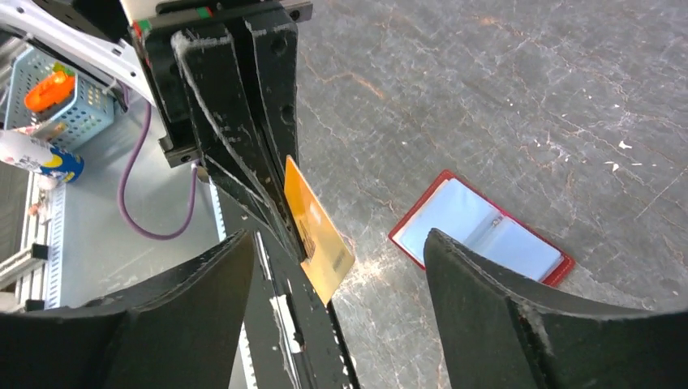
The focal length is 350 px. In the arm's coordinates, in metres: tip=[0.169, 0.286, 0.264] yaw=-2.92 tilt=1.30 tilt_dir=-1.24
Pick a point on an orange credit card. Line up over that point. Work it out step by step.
Orange credit card: at (328, 263)
Spot straight below the gripper: (432, 297)
Offset right in the picture ≈ -0.017 m
Offset up in the picture ≈ -0.005 m, ignoring height (the point only appears above the landing spot because of the viewpoint)
Picture right, in the arm's axes = (cos(yaw), sin(yaw)) = (cos(-2.92), sin(-2.92)) = (-0.976, -0.220)
Picture up, in the arm's axes = (-sin(yaw), cos(yaw)) = (0.220, -0.976)
Move = offset right * picture right + offset up * picture up = -0.017 * (-0.976, -0.220) + (-0.005) * (0.220, -0.976) = (0.015, 0.009) m
Goal = tip + move = (0.169, 0.286) + (0.015, 0.009) = (0.184, 0.295) m
Length of the move = sqrt(0.015^2 + 0.009^2) = 0.017 m
Lined up to begin with (within 0.02 m)? 0.017 < 0.02, so yes
